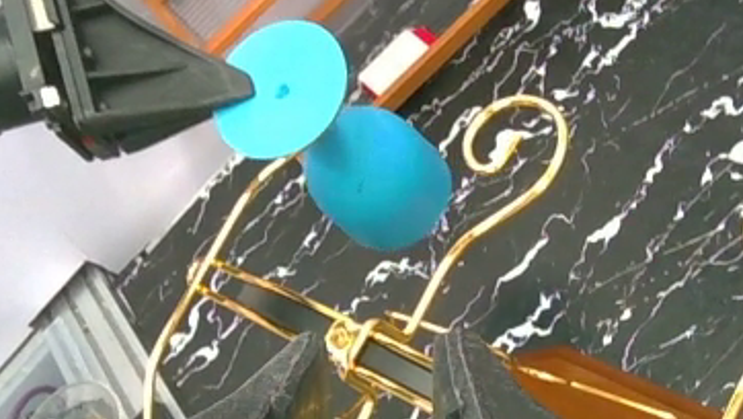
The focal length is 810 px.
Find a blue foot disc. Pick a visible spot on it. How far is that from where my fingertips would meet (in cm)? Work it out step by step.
Where the fingertips would meet: pixel (380, 345), depth ≈ 14.9 cm
Blue foot disc: pixel (296, 66), depth ≈ 40.9 cm
Ahead = object depth − fingertip depth = 40.9 − 14.9 = 26.0 cm
Right of the fingertips ≈ -5.7 cm
Down from the fingertips ≈ -11.2 cm
Total distance = √(ahead² + right² + down²) = √(26.0² + (-5.7)² + (-11.2)²) = 28.9 cm
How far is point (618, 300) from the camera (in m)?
0.572
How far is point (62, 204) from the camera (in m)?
0.810
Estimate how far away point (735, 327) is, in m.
0.527
